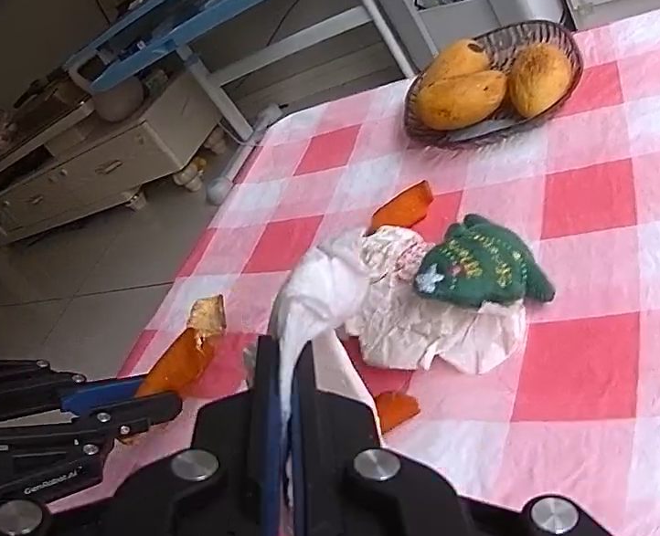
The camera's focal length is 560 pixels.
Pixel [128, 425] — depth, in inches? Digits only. 10.0
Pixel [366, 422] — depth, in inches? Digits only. 3.8
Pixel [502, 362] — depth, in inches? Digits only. 9.9
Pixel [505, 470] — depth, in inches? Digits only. 8.3
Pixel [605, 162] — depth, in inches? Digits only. 11.6
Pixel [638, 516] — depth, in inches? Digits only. 6.5
